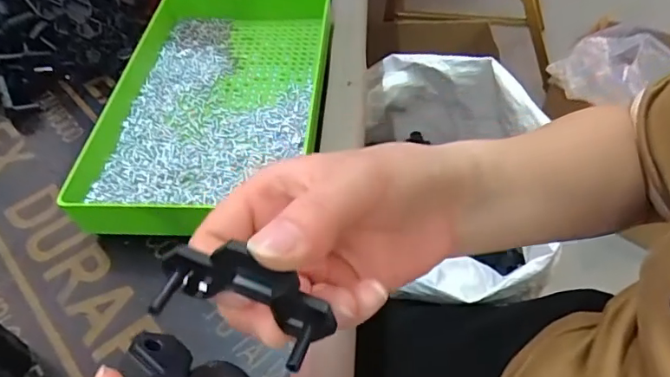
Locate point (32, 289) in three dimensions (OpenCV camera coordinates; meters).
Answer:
(-0.184, 0.062, 0.327)

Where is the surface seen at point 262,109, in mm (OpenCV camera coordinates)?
(-54, -59, 394)

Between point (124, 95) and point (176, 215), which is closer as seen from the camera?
point (176, 215)

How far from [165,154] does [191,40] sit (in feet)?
0.438

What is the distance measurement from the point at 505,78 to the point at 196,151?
0.387 metres

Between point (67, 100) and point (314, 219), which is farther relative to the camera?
point (67, 100)

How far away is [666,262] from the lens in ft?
0.825

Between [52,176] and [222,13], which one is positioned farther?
[222,13]

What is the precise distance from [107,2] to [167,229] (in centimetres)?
26.1

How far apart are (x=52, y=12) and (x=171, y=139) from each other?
187mm

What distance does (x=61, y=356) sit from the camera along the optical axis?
29.9 cm

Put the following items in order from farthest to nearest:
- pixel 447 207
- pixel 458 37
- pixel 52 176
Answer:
pixel 458 37, pixel 52 176, pixel 447 207

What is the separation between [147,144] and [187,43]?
0.120m

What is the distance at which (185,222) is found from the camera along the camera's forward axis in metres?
0.322

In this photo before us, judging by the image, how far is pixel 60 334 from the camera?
0.308 meters

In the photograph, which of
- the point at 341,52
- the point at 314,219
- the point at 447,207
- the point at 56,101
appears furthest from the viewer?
the point at 341,52

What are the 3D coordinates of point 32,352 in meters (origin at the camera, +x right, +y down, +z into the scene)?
(-0.168, 0.091, 0.299)

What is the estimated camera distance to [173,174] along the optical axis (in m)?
0.357

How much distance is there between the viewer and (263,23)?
0.467m

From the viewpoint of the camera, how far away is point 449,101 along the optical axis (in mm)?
716

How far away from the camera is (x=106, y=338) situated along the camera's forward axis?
304mm

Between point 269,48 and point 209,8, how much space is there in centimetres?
7.2

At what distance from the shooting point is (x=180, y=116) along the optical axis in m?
0.398
